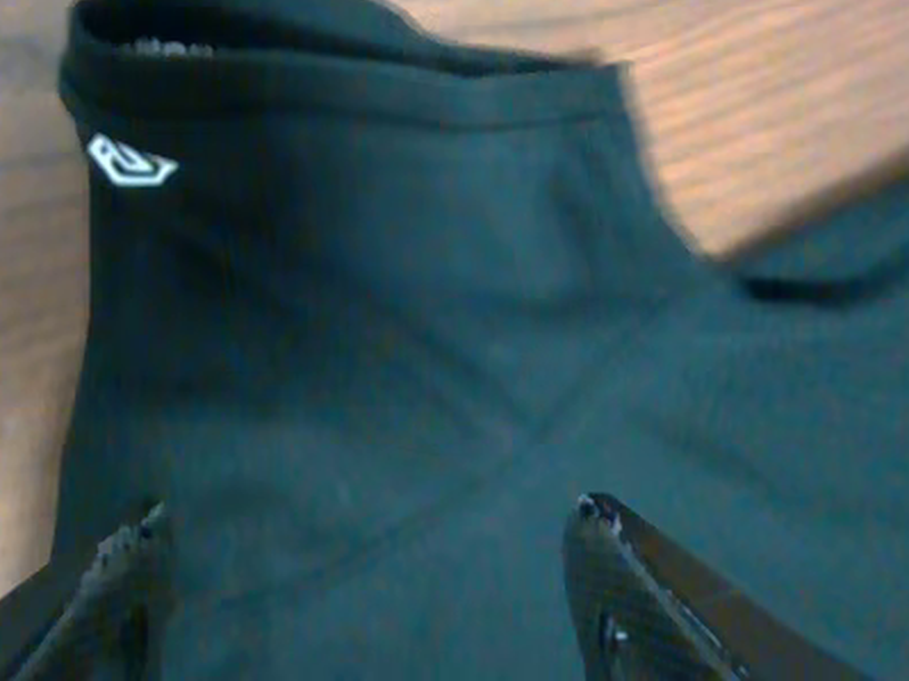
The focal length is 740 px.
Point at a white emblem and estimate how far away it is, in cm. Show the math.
Pixel: (130, 167)
Opposite edges: (87, 152), (164, 180)
Size in the image = √((164 - 87)² + (180 - 152)²) = 82 px
Real size ≈ 2.0 cm
Distance from the camera = focal length · real size / size in the image = 740 · 2.0 / 82 = 18.0 cm
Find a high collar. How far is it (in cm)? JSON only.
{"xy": [320, 55], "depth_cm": 18.9}
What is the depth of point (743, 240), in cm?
21.2
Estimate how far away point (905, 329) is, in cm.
21.7
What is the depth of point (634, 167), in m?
0.205
